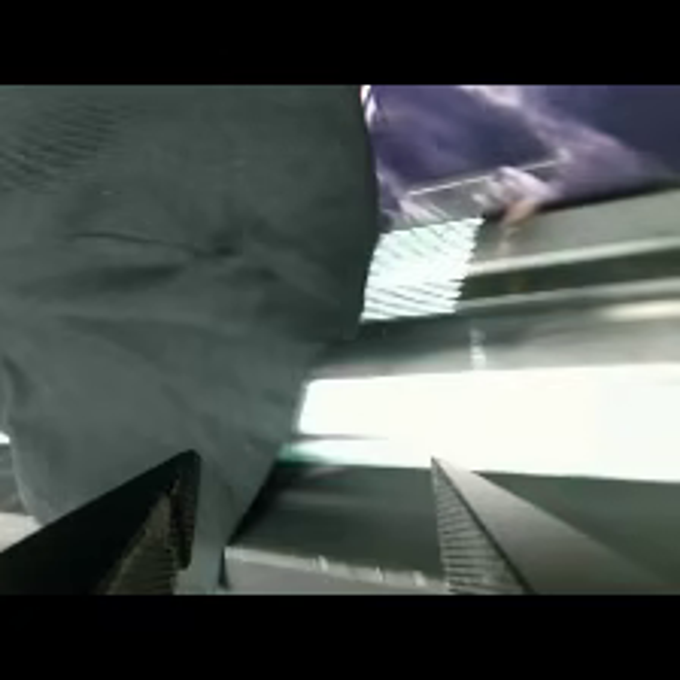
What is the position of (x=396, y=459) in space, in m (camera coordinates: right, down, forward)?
(0.033, 0.027, 0.232)

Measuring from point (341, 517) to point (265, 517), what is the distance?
1.26 inches

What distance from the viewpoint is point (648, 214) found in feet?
0.451

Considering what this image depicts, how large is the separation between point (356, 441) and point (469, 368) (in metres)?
0.059

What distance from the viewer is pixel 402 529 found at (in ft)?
0.709

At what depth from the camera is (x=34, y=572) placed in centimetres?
10.3

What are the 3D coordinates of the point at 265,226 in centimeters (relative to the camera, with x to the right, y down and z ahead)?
(-0.8, -3.8, 17.6)

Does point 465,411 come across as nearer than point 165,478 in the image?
No

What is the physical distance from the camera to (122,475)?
27.8 cm

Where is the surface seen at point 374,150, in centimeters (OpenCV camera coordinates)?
(1.7, -4.8, 14.7)

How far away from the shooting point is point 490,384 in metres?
0.191

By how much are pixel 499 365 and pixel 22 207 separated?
140 millimetres

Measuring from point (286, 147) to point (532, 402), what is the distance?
9.6cm

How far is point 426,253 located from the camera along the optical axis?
164mm

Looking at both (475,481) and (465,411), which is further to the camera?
(465,411)

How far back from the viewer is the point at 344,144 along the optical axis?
14.8cm

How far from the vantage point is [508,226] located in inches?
5.92

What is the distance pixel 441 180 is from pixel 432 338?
0.162 feet

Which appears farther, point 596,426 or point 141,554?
point 596,426

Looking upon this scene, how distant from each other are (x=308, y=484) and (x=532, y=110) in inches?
5.86

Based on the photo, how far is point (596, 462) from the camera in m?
0.198
